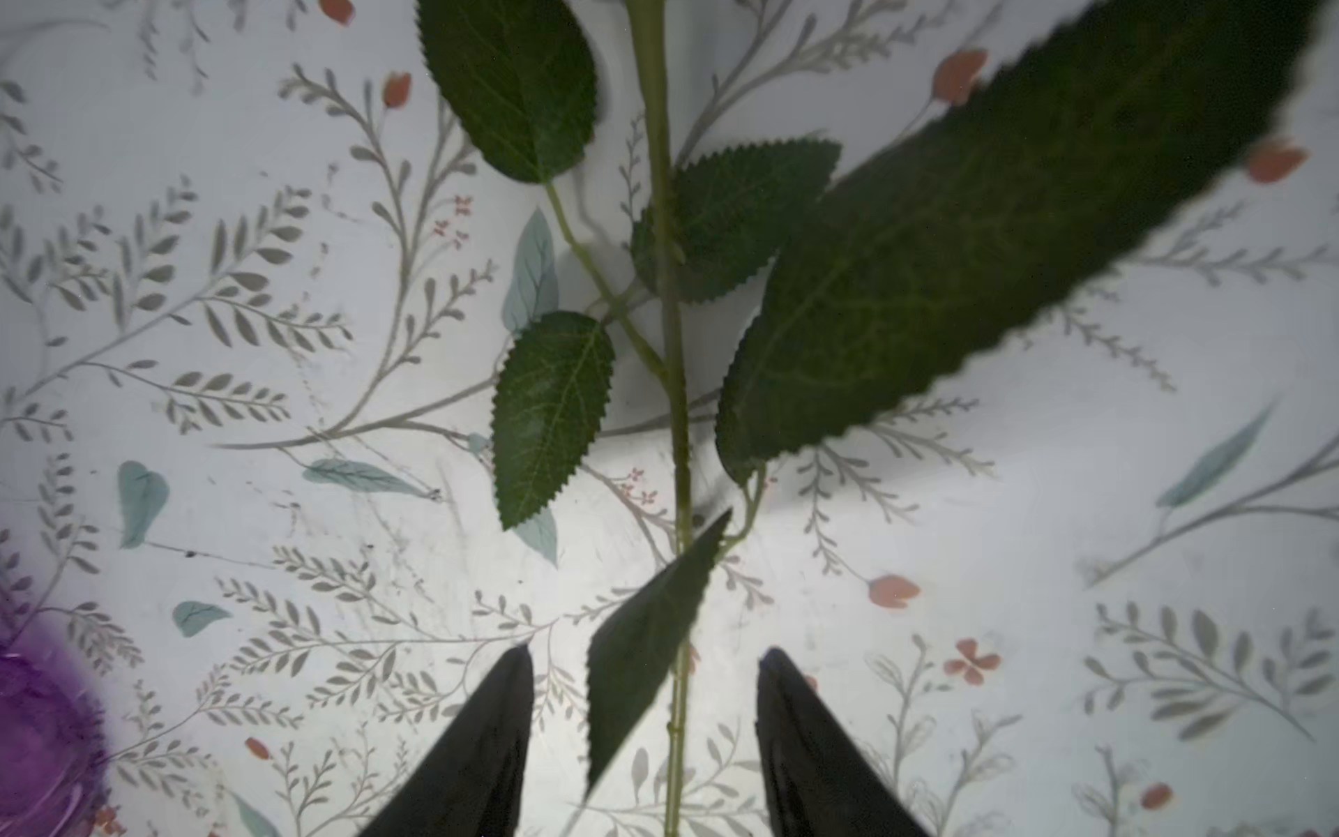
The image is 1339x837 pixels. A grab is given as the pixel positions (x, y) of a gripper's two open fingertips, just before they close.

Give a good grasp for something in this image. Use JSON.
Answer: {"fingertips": [[476, 404], [663, 422]]}

